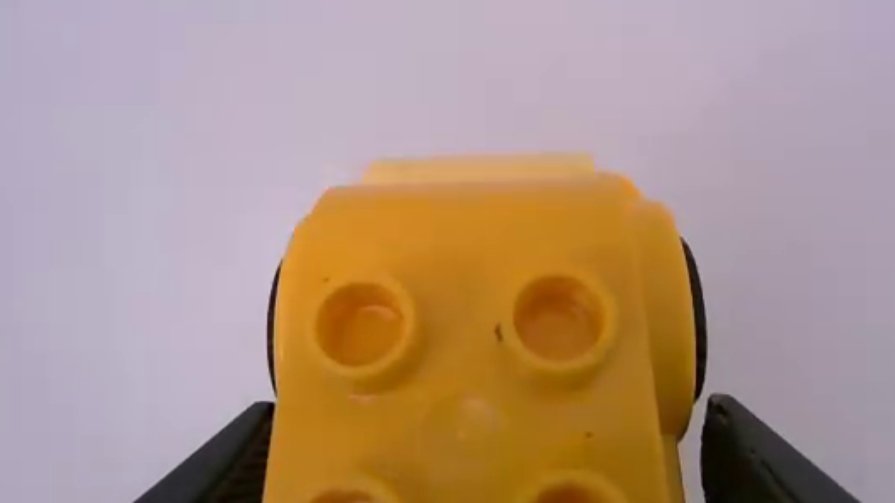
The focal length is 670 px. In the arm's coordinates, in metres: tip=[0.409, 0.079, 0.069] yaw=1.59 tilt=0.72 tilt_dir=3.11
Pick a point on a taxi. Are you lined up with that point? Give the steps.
Taxi: at (460, 340)
Going straight down, the gripper lands at: (491, 439)
Offset right in the image ≈ -0.004 m
Offset up in the image ≈ 0.013 m
Image right, in the arm's axes = (cos(yaw), sin(yaw)) = (cos(1.59), sin(1.59)) = (-0.019, 1.000)
Image up, in the arm's axes = (-sin(yaw), cos(yaw)) = (-1.000, -0.019)
Move = offset right * image right + offset up * image up = -0.004 * (-0.019, 1.000) + 0.013 * (-1.000, -0.019) = (-0.013, -0.004) m
Goal = tip + move = (0.409, 0.079) + (-0.013, -0.004) = (0.396, 0.075) m
Distance to move = sqrt((-0.013)^2 + (-0.004)^2) = 0.014 m
Lined up (within 0.02 m)? 0.014 < 0.02, so yes
